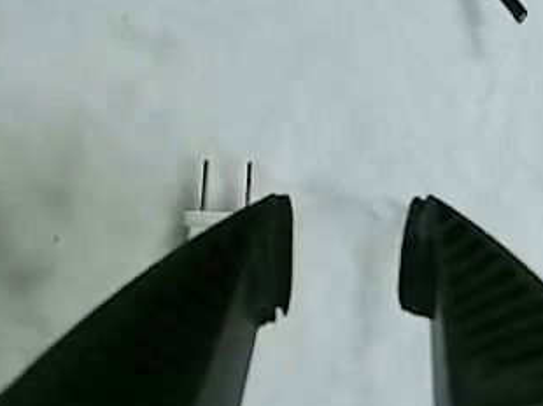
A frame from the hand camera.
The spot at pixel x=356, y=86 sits 25 centimetres from the camera.
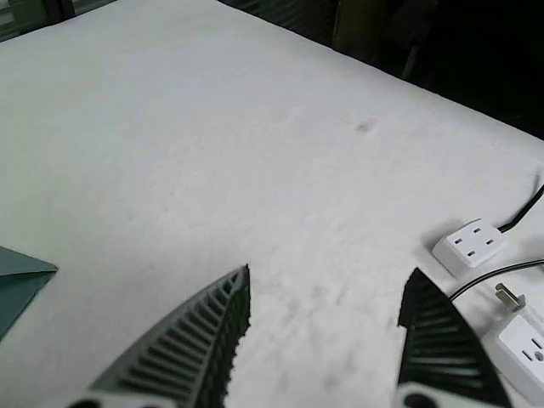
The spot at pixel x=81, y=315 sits 23 centimetres from the camera.
